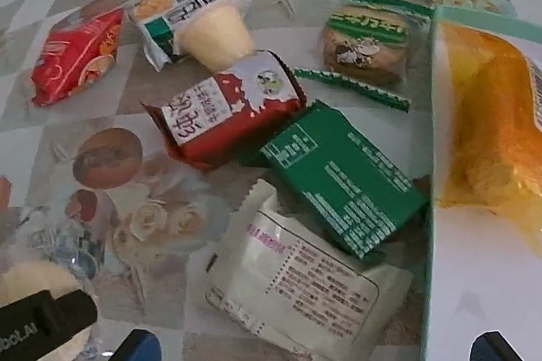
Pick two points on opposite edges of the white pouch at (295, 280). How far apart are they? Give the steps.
Actual size ≈ 8.3 cm
Endpoints: (226, 234), (378, 335)
Apparent size = √((378 - 226)² + (335 - 234)²) = 182 px
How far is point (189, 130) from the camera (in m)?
0.17
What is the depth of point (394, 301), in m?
0.16
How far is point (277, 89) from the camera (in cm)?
17.2
